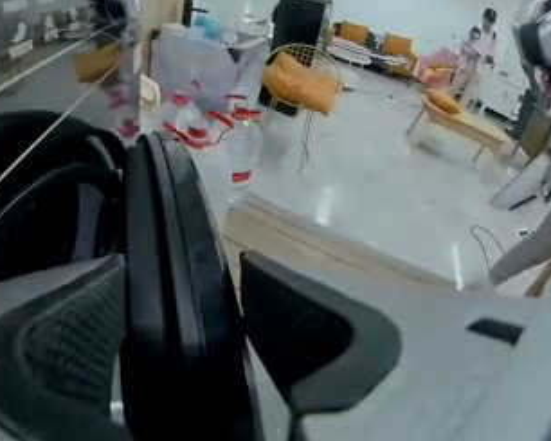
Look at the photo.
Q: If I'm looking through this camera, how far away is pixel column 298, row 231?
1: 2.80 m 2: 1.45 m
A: 2
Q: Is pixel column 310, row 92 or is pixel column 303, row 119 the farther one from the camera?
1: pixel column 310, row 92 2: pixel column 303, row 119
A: 2
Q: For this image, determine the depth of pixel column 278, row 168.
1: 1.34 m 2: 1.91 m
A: 2
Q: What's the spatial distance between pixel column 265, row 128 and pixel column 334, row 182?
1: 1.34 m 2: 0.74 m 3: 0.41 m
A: 2
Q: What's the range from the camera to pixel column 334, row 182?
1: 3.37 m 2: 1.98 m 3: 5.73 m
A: 2
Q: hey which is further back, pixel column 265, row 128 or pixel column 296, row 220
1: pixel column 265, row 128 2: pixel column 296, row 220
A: 1
